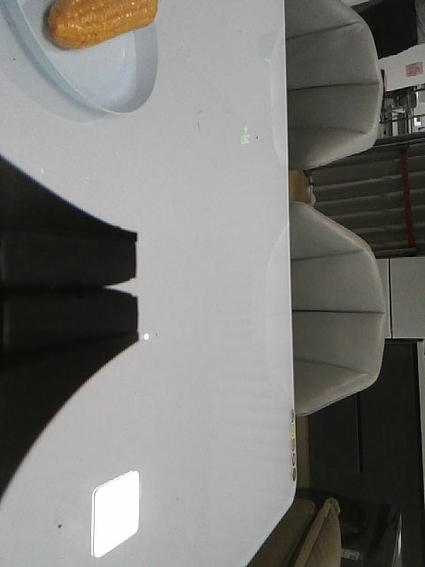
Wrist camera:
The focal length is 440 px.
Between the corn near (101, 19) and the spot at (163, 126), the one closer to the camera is the corn near (101, 19).
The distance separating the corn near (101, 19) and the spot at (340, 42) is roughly 98 centimetres.
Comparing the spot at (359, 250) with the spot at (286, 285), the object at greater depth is the spot at (359, 250).
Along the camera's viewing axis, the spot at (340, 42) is 114 centimetres out.
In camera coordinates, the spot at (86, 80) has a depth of 38 centimetres.
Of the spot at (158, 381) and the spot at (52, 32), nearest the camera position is the spot at (52, 32).
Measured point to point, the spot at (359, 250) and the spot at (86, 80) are 78 centimetres apart.
